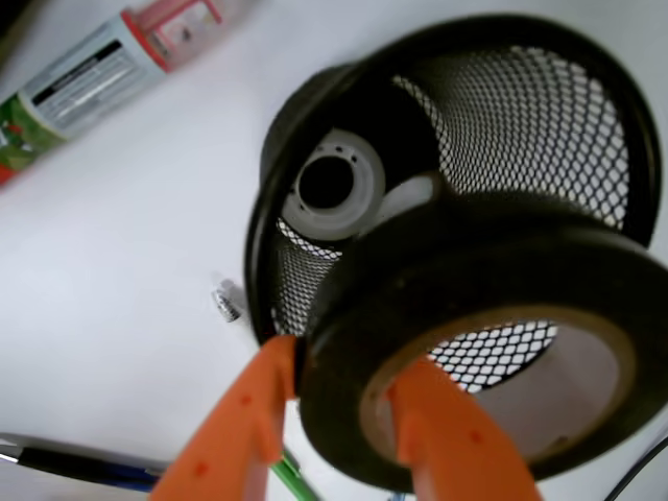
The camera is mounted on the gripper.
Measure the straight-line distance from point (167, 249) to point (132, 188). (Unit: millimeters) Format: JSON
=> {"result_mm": 29}
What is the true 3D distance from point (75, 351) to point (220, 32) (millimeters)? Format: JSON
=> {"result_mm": 155}
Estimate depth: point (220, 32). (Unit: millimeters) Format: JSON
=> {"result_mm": 135}
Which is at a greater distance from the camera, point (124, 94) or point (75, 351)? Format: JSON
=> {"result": "point (75, 351)"}
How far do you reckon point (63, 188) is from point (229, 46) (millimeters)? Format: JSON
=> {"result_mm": 86}
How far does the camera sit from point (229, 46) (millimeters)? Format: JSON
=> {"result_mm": 137}
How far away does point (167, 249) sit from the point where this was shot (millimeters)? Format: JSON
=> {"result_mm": 160}
